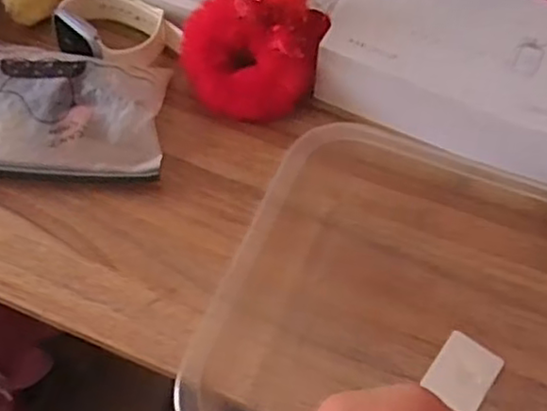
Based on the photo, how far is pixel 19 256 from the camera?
396 millimetres

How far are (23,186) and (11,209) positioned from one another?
16 millimetres

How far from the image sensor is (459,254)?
0.394m

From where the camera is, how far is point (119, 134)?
42.7cm

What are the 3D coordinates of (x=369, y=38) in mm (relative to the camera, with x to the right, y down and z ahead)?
(59, -104, 430)

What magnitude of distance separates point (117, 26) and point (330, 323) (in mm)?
275

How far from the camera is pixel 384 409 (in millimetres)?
197

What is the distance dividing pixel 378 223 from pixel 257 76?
0.386ft

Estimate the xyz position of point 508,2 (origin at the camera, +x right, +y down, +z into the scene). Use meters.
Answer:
(0.151, -0.131, 0.449)

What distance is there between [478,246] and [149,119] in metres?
0.210

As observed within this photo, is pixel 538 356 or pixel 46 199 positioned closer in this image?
pixel 538 356

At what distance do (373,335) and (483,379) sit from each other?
0.060m

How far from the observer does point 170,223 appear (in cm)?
40.9

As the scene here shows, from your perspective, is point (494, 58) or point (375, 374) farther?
point (494, 58)

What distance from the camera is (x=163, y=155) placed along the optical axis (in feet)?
1.410

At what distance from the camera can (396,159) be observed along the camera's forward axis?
420 millimetres

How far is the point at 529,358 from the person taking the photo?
1.209 feet

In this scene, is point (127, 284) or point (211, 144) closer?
point (127, 284)

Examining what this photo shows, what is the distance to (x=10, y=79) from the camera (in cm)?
43.5

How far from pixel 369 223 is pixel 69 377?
0.800 metres

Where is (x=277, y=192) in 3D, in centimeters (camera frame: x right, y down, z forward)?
(0.2, -0.7, 36.8)
